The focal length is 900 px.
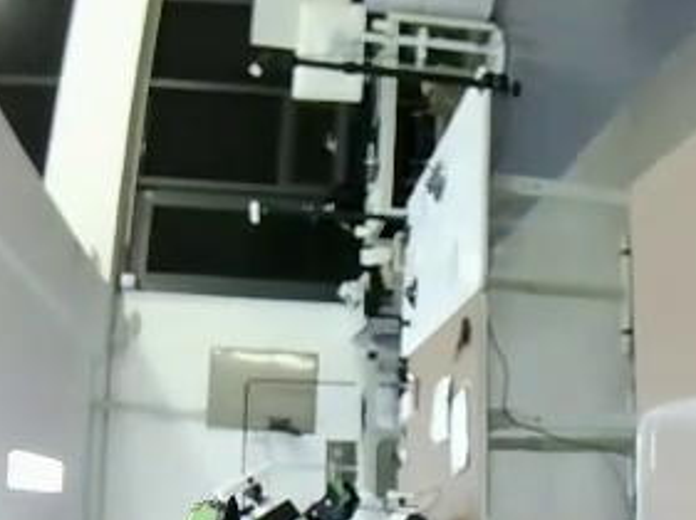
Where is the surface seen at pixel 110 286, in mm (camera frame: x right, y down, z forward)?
(-1493, 154, 5537)

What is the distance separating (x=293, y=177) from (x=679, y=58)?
3425 millimetres

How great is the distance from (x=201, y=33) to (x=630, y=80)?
11.465 feet

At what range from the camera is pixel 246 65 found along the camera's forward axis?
231.96 inches

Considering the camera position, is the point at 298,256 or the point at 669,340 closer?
the point at 669,340

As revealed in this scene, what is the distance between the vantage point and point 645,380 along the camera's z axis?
3.755 feet

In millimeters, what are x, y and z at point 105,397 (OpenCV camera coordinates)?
(-1587, 874, 5688)

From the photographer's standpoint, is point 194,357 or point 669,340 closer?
point 669,340

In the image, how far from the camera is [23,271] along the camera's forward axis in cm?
406.1

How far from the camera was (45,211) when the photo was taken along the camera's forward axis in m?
4.407

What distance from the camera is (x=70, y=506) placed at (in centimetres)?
487.4

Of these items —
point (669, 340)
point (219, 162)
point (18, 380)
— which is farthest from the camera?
point (219, 162)

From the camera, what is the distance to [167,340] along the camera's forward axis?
5.883m

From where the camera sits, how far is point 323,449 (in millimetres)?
5811

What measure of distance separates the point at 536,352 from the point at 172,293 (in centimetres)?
342.3

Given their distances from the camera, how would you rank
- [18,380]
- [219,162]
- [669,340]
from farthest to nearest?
[219,162]
[18,380]
[669,340]

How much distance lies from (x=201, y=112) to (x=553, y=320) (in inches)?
135.18

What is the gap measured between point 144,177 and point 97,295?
0.836 m

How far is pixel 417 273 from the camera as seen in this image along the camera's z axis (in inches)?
113.40

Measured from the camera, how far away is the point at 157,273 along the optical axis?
592.9cm

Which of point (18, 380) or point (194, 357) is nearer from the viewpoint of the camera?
point (18, 380)

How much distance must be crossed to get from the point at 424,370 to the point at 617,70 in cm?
151.1

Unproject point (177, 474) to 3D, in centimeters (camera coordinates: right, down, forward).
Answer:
(-111.9, 136.3, 565.0)
